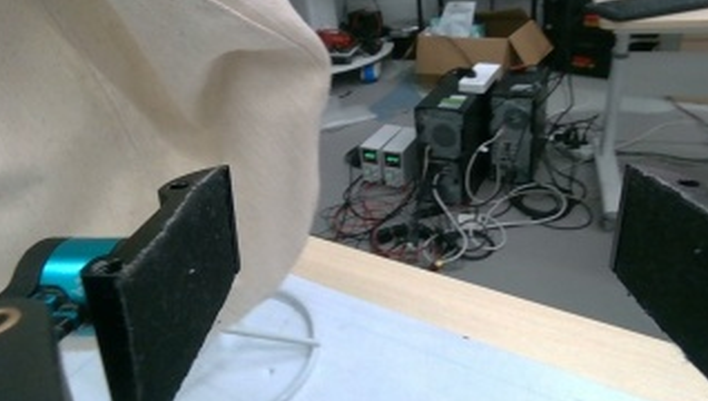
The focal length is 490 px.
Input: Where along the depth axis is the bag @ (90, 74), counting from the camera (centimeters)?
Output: About 17.7 cm.
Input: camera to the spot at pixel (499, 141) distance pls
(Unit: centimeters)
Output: About 165.7 cm.
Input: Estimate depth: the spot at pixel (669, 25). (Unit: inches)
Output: About 42.2 in.
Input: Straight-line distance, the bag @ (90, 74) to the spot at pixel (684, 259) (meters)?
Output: About 0.189 m.
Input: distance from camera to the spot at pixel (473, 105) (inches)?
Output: About 60.5 in.
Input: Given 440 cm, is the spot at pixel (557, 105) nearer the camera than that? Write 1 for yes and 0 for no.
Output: 1
